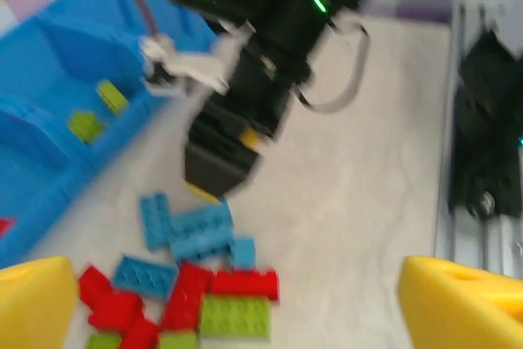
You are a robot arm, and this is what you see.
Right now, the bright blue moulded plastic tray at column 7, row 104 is 43.7 cm from the gripper tips.
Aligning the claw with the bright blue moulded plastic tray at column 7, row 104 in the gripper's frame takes 26.1 cm to the left and 9.0 cm down.
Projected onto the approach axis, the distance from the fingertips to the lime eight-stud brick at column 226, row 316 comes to 17.1 cm.
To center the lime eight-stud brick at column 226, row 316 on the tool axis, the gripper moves 0.6 cm to the left and 23.2 cm down.
